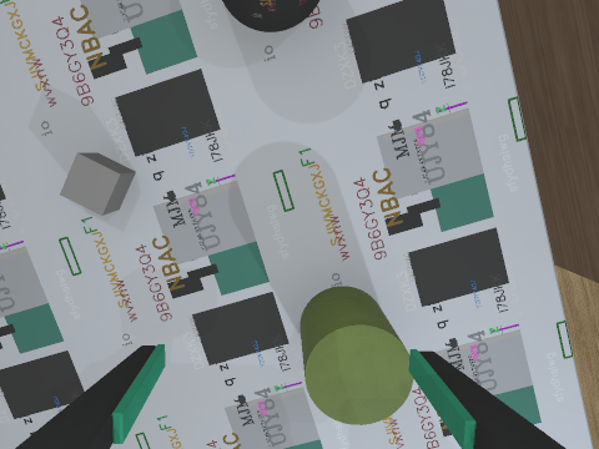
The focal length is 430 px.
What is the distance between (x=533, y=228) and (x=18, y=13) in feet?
1.172

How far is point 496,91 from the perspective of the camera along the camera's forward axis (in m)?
0.279

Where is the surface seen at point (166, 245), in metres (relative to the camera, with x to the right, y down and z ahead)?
(-0.091, 0.014, 0.286)

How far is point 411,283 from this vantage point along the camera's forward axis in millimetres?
298

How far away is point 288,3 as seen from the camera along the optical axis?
0.217 m

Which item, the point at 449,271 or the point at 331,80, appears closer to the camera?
the point at 331,80

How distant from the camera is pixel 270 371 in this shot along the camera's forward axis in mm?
304

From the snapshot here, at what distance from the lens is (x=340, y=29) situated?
0.881 ft

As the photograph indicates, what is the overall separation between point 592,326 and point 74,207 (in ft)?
4.366

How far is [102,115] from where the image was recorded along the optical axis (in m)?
0.271

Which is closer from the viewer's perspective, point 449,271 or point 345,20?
point 345,20

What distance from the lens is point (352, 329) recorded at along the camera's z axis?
0.231m

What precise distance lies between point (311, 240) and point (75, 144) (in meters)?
0.168

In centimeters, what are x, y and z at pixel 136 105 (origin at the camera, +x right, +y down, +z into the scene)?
(-10.5, -7.7, 27.1)

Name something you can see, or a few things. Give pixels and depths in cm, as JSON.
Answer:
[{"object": "cylinder", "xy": [353, 357], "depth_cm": 23.3}, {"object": "block", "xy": [97, 182], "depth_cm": 25.0}]

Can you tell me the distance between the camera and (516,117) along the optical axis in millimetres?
282

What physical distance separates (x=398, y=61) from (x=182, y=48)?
0.443 feet
